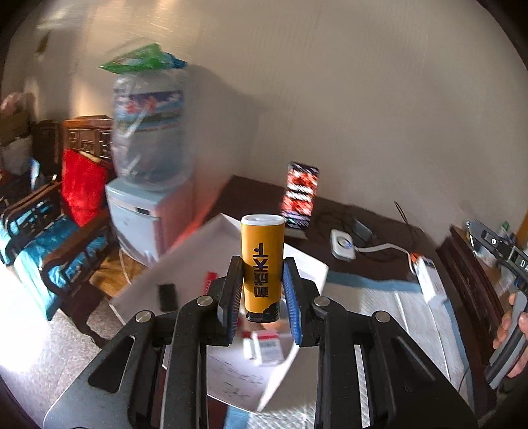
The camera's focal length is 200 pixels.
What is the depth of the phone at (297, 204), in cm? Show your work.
Actual size ~ 15.9 cm
Edges: (293, 228), (304, 164)
Size in the image = sqrt((304 - 293)**2 + (228 - 164)**2) = 65 px
Distance from the camera = focal length * actual size / size in the image = 200 * 15.9 / 65 = 48.9 cm
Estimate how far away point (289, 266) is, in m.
0.108
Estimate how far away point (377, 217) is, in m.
0.698
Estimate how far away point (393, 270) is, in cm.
46.2
